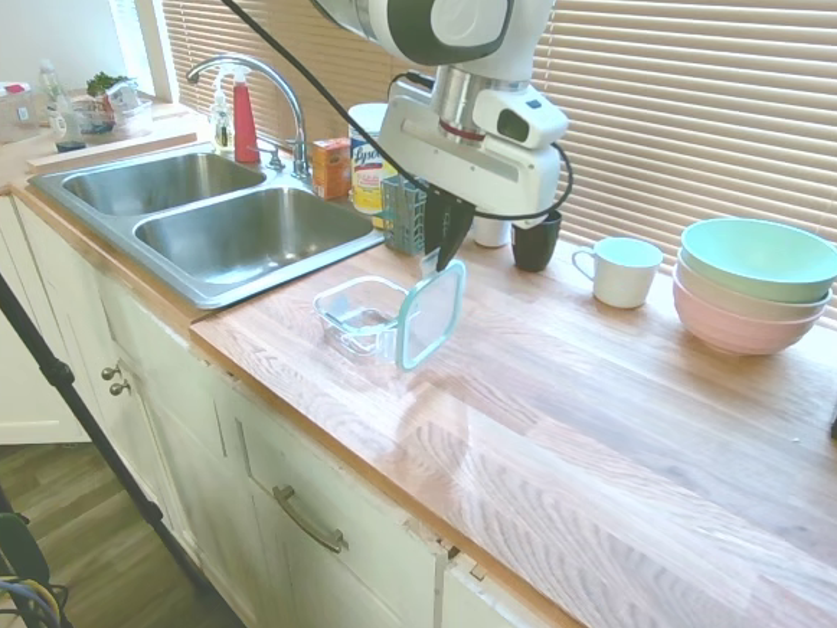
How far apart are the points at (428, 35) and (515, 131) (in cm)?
12.1
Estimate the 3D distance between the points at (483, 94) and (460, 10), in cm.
9.0
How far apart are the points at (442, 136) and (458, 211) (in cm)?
7.7
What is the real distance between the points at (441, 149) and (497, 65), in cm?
10.6
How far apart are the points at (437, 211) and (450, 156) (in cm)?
6.6
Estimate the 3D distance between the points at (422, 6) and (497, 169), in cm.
17.7
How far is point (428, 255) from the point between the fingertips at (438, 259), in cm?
1.5
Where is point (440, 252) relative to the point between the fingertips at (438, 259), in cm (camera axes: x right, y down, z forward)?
0.1, -0.7, -2.0
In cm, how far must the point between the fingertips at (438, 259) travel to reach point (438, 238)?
2.9
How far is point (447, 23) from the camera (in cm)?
41.0
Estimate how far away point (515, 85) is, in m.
0.495
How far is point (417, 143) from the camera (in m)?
0.577
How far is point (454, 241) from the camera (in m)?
0.609
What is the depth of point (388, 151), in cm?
60.5
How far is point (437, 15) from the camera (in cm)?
40.3
